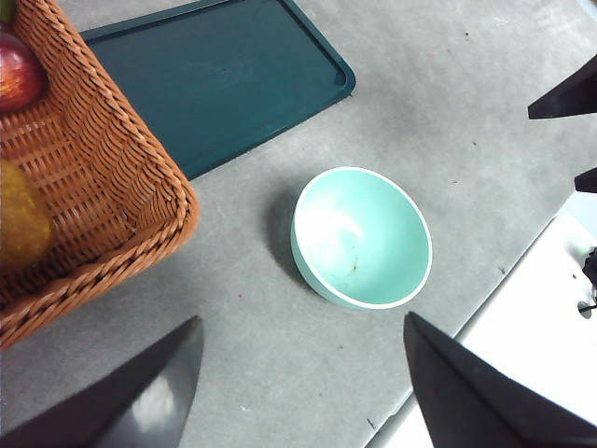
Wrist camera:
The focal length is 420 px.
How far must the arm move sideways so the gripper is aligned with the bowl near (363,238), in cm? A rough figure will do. That's 5 cm right.
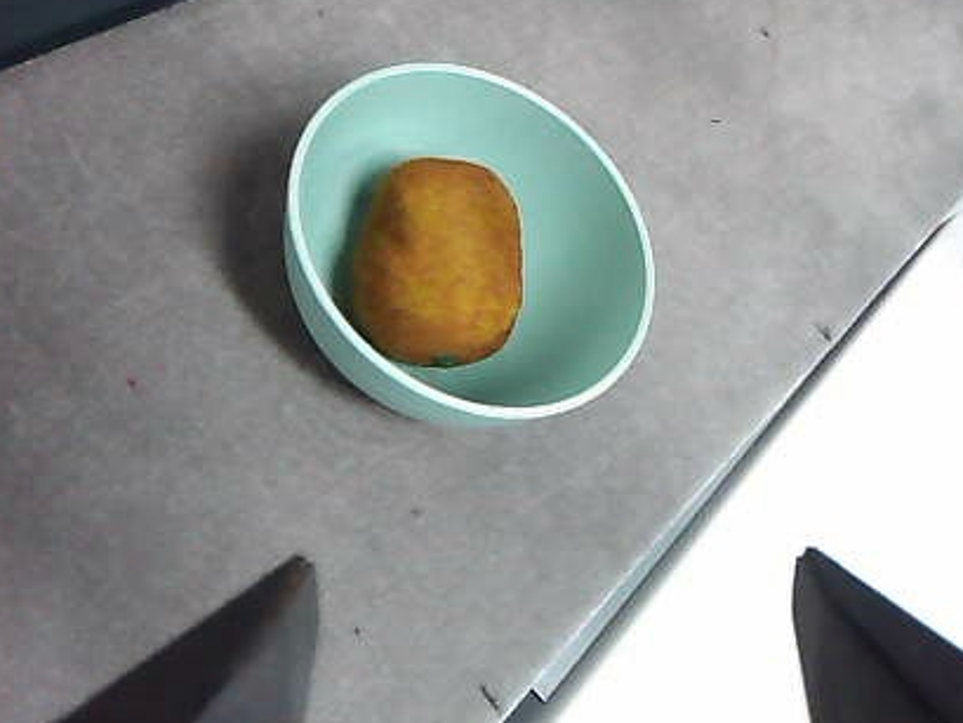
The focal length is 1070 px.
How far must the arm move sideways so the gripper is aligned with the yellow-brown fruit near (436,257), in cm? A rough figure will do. That's 4 cm left.
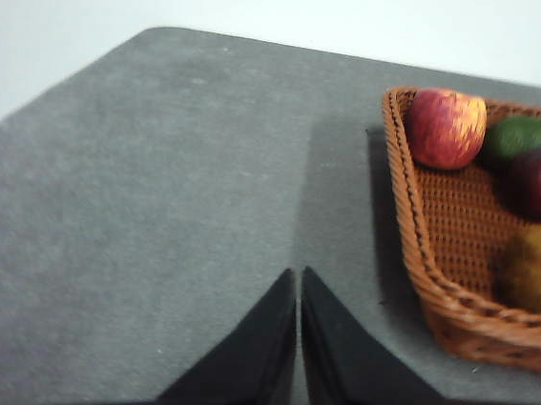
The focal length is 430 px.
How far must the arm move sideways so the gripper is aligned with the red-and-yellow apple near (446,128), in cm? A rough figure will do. That's 12 cm right.
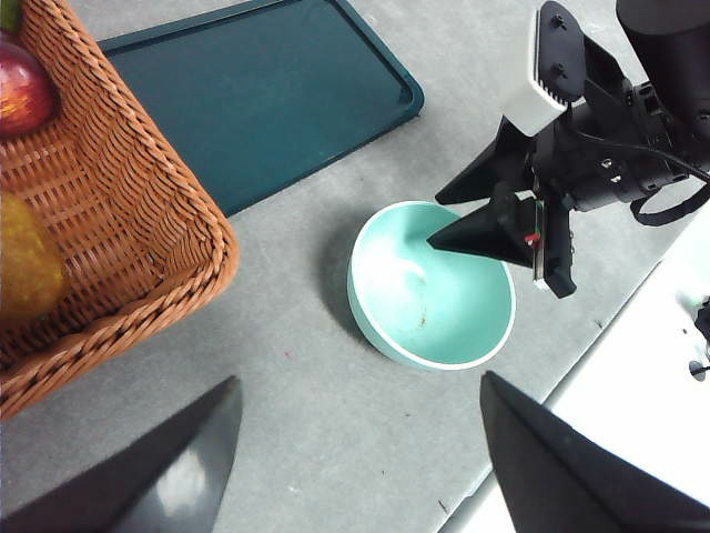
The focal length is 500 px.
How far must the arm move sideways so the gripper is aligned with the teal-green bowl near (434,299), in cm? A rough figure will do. That's 5 cm right.
